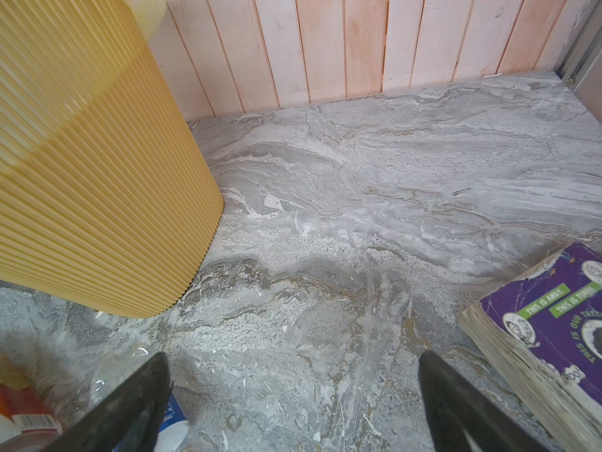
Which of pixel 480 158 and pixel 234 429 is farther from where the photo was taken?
pixel 480 158

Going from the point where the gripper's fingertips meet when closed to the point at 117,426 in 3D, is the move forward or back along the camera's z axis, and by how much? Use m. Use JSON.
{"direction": "back", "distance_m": 0.034}

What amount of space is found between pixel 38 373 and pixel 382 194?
0.452m

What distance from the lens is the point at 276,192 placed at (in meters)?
0.363

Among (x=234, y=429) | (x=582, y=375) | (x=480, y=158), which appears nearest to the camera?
(x=582, y=375)

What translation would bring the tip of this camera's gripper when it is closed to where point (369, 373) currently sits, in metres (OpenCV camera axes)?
(0.064, 0.073, 0.131)

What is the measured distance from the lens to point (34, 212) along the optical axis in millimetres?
154

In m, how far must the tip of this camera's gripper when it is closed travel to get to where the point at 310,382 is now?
0.160

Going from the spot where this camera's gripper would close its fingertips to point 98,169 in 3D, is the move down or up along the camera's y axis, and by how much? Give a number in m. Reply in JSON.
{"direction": "up", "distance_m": 0.088}

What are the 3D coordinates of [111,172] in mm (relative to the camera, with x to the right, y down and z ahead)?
(-147, -39, 190)

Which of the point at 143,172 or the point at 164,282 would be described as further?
the point at 164,282

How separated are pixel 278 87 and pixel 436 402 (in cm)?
51.5

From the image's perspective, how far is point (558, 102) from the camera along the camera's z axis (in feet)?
1.173

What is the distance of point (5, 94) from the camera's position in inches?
5.02

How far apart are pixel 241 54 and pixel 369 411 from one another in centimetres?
52.2

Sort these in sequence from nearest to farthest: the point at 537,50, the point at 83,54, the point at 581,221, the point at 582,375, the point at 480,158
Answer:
the point at 83,54, the point at 582,375, the point at 581,221, the point at 480,158, the point at 537,50

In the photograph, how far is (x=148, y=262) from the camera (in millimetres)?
241

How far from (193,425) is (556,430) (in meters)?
0.279

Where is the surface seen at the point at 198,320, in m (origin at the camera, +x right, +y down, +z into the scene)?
(-0.115, 0.099, 0.281)

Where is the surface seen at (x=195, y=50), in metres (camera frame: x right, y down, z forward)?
(-0.193, -0.300, 0.450)

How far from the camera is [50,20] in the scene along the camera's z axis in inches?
5.44

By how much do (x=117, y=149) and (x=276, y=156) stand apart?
0.798 ft

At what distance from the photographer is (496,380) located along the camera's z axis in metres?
0.210

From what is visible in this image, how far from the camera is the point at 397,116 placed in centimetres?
40.3

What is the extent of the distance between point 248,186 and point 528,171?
35.8 cm

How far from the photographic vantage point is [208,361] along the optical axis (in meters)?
0.256

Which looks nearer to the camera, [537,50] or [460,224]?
[460,224]
